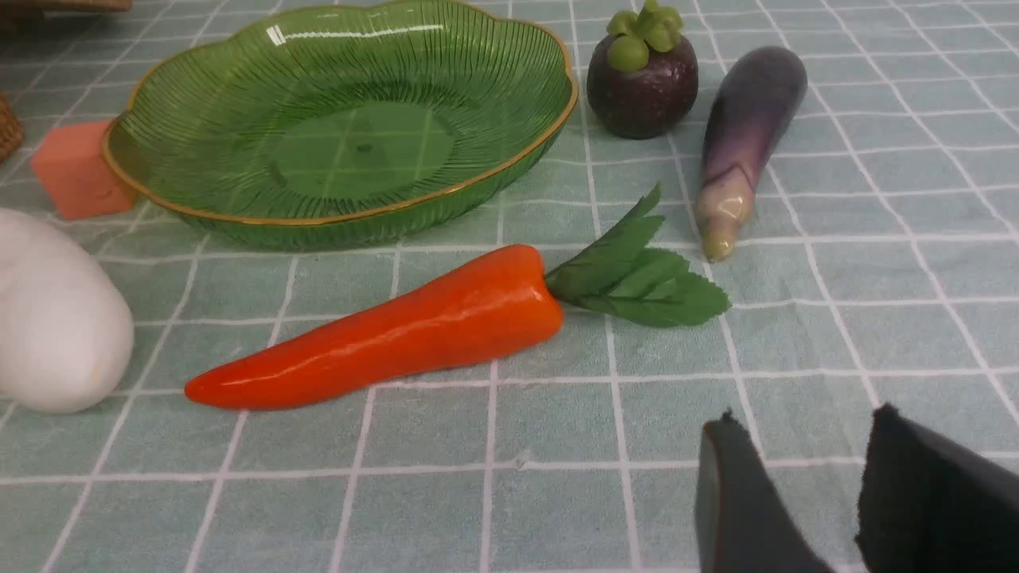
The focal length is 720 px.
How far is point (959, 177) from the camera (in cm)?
37.5
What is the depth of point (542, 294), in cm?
27.8
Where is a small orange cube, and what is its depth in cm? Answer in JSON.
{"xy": [75, 176], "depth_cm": 37.0}
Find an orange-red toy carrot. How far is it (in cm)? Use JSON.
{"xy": [399, 334], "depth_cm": 27.2}
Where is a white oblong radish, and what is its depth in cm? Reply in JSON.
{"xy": [56, 318], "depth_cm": 25.7}
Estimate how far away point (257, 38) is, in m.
0.462
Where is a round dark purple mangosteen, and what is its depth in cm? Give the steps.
Position in the image: (640, 79)
Edge pixels: (586, 92), (694, 52)
Size in pixels = sqrt((694 - 586)^2 + (92 - 52)^2) = 115 px
Physical size: about 6.3 cm
Distance from the camera = focal length * physical size / size in pixels = 720 * 6.3 / 115 = 39.4 cm
